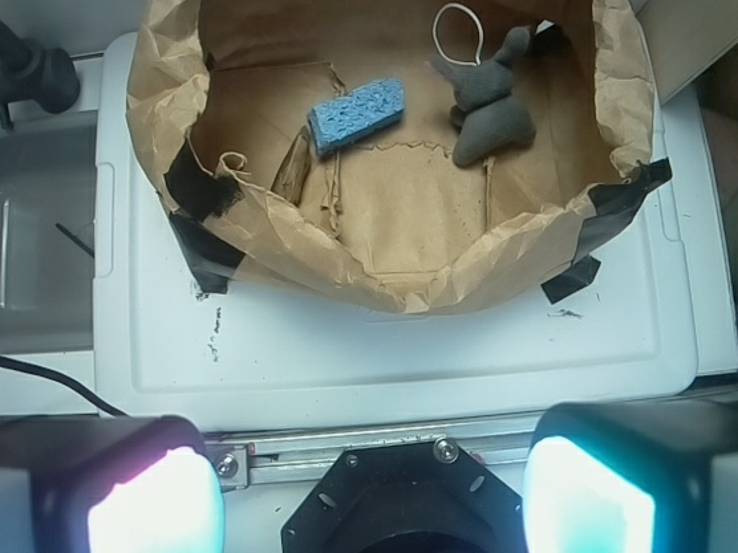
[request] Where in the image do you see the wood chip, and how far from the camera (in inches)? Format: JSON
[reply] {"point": [291, 169], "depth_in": 11.4}
